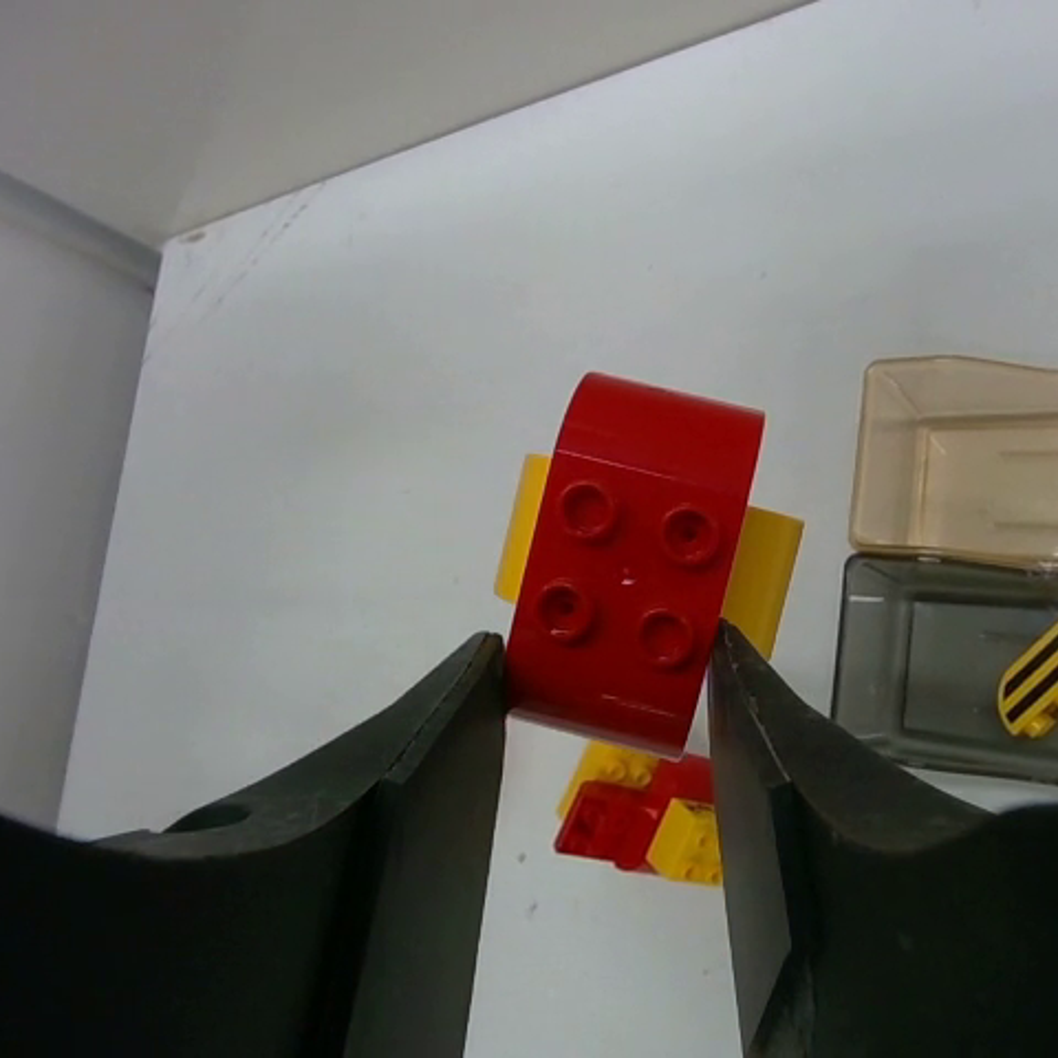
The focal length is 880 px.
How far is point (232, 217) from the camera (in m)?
0.787
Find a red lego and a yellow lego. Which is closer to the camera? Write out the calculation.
Red lego: at (642, 508), depth ≈ 13.6 cm
Yellow lego: at (1043, 684), depth ≈ 33.0 cm
Depths: 13.6 < 33.0
Closer: red lego
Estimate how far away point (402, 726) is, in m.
0.101
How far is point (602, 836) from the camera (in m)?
0.409
